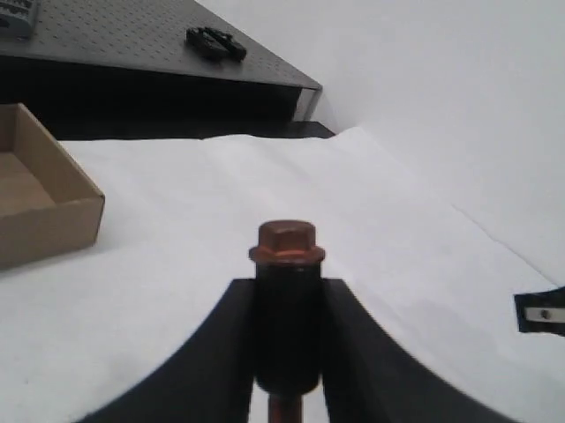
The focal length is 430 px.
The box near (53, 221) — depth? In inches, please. 12.4 in
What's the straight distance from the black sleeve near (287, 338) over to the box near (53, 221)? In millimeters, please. 269 mm
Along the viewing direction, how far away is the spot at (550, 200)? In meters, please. 0.649 m
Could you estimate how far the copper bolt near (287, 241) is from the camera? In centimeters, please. 10.7 cm
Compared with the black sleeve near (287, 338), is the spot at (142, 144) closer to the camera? no
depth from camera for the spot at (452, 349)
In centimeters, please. 42.5 cm
